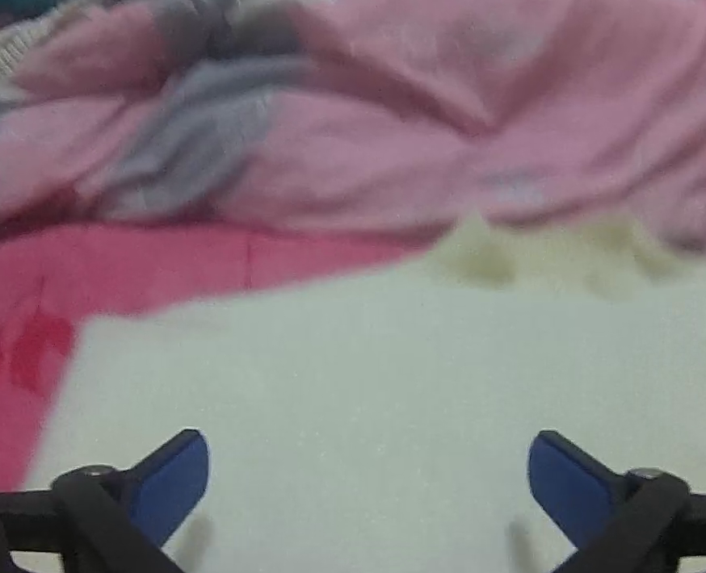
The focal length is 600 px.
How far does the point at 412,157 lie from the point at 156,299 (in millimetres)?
193

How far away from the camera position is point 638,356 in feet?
0.732

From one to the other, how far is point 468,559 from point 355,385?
88 millimetres

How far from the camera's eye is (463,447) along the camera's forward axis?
7.18 inches

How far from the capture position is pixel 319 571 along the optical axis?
14.1 cm

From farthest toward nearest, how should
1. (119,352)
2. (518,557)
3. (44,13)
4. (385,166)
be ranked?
(44,13) > (385,166) > (119,352) > (518,557)

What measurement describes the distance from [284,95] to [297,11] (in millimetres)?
72

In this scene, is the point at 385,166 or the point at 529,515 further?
the point at 385,166

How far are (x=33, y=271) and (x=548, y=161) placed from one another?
0.364 metres

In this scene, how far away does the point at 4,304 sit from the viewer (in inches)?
13.21

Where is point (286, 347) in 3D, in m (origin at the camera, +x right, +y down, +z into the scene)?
(-0.027, 0.025, 0.243)

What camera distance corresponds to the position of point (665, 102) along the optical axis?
1.318 ft

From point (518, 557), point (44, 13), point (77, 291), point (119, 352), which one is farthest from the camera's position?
point (44, 13)

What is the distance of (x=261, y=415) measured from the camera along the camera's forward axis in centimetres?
20.1

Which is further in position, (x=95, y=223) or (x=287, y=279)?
(x=95, y=223)

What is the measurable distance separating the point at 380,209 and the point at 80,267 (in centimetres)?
20.4

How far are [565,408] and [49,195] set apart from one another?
408mm

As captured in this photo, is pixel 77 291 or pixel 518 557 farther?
pixel 77 291

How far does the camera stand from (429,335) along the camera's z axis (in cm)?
25.0

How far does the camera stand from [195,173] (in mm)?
423

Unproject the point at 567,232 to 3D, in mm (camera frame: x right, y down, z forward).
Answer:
(131, -34, 350)

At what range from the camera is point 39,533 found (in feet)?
0.280

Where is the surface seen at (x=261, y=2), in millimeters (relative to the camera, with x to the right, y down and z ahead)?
(-73, -225, 436)
